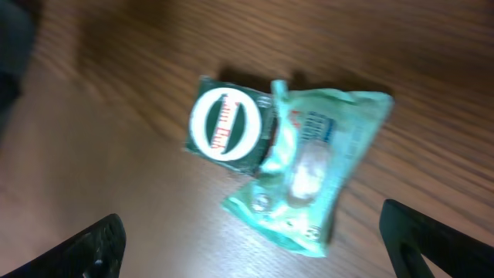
Jaw opening for the packet @ x=232, y=115 (m)? Leave out the unit. 0.066
